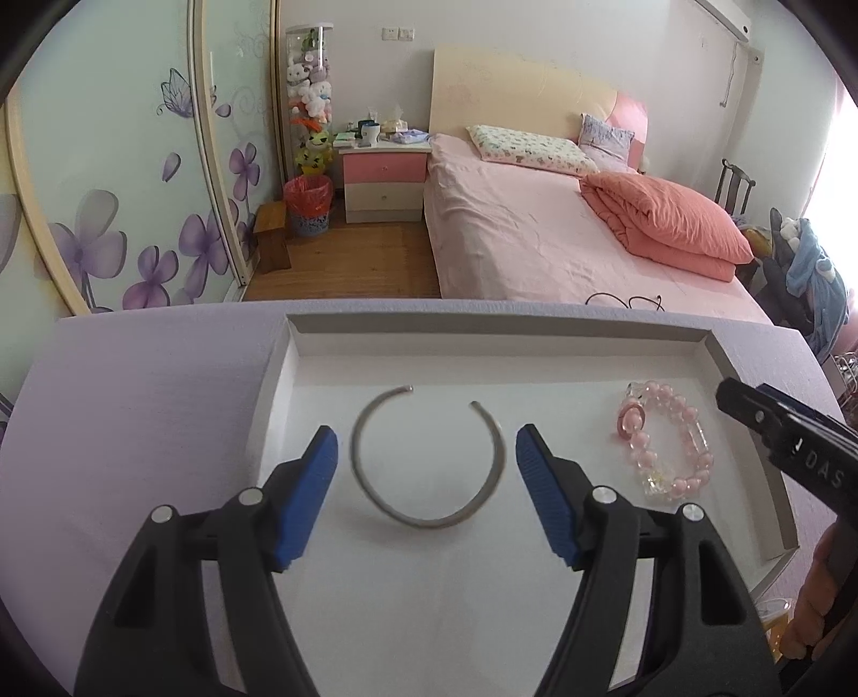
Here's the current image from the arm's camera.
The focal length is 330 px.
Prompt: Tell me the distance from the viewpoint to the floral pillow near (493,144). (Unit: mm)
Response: 1336

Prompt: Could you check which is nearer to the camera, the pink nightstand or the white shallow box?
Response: white shallow box

